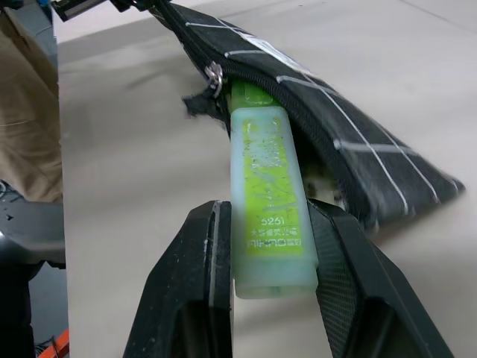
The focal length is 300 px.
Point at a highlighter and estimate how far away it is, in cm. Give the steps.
Location: (267, 195)
Edges: (231, 190), (303, 187)
Apparent span = sqrt((303 - 231)^2 + (190 - 187)^2) = 72 px
Actual span ≈ 2.3 cm
Distance = focal length * actual span / apparent span = 300 * 2.3 / 72 = 9.6 cm
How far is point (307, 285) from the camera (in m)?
0.075
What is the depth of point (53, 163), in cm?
78.9
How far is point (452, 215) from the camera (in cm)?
16.4
